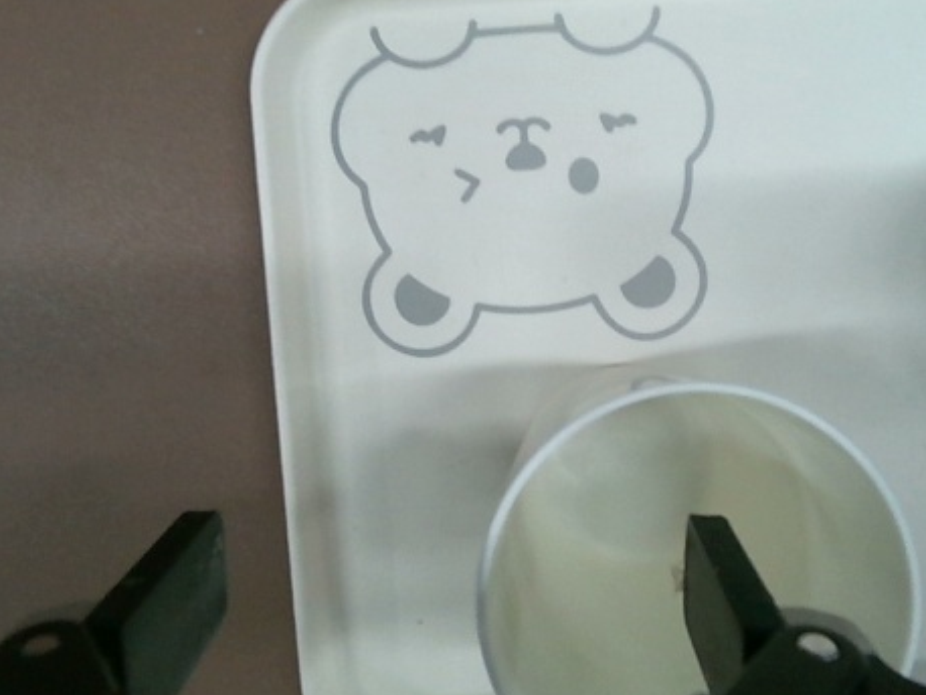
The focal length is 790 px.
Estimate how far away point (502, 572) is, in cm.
17.4
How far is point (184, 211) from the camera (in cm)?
21.7
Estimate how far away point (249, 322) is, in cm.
21.8
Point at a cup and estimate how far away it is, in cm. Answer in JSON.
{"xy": [585, 641], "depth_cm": 19.0}
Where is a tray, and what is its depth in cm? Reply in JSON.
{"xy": [823, 160], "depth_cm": 21.4}
